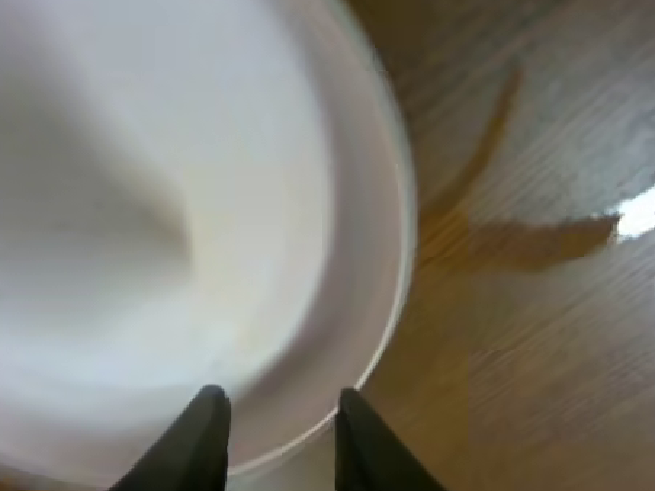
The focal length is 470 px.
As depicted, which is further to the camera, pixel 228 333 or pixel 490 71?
pixel 228 333

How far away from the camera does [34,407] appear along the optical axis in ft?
0.561

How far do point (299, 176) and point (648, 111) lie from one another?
0.103 metres

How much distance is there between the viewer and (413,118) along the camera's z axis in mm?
145

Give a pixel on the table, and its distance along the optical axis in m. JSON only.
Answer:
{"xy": [572, 342], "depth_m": 0.178}

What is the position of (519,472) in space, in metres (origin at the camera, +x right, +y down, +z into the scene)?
(0.078, 0.094, 0.204)

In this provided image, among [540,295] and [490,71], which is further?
[540,295]

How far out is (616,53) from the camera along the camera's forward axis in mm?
140

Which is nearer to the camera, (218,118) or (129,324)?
(218,118)

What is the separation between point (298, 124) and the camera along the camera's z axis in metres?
0.138

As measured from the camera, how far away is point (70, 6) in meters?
0.120

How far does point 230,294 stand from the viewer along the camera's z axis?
0.163 meters

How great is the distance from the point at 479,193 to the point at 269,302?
78 mm

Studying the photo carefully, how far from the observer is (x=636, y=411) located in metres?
0.191

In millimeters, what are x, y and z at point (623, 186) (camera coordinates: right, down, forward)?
(91, -18, 155)

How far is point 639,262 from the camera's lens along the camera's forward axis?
16.6 cm

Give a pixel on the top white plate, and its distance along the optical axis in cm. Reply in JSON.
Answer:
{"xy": [64, 196], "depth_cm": 14.6}

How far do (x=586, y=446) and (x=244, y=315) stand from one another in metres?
0.146

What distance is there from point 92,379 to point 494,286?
15.3 centimetres
